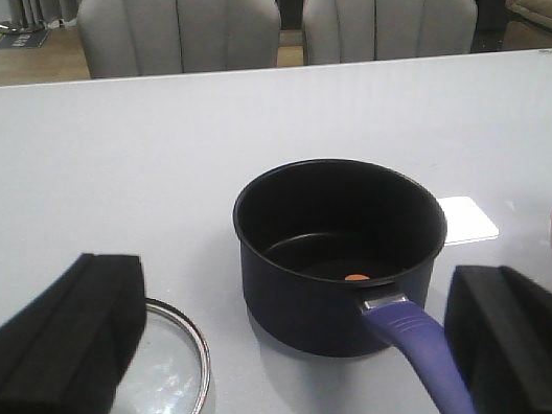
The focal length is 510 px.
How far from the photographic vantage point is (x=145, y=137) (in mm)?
704

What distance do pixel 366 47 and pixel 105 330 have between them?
1433 millimetres

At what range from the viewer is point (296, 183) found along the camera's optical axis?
1.580 feet

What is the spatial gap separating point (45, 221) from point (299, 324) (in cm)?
31.5

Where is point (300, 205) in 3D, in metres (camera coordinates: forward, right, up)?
(0.497, 0.024, 0.002)

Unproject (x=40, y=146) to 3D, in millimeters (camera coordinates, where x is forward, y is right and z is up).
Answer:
(680, -306, 79)

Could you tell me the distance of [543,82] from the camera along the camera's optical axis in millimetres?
886

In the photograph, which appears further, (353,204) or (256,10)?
(256,10)

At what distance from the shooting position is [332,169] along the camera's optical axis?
0.477 m

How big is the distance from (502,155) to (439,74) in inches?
11.84

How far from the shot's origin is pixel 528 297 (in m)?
0.089

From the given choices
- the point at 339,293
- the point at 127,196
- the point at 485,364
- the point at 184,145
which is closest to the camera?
the point at 485,364

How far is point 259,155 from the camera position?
26.30 inches

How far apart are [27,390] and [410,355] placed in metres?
0.261

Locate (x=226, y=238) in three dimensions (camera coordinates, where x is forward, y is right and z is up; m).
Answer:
(0.522, -0.050, -0.032)

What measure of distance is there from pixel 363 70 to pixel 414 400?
68.4 centimetres

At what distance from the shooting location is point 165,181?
2.010ft

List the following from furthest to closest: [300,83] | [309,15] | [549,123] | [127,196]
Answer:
1. [309,15]
2. [300,83]
3. [549,123]
4. [127,196]

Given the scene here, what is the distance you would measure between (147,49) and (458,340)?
1.341m

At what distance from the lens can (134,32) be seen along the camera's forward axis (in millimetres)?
1285

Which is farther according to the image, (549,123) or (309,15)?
(309,15)

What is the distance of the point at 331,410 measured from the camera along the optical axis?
0.368 m
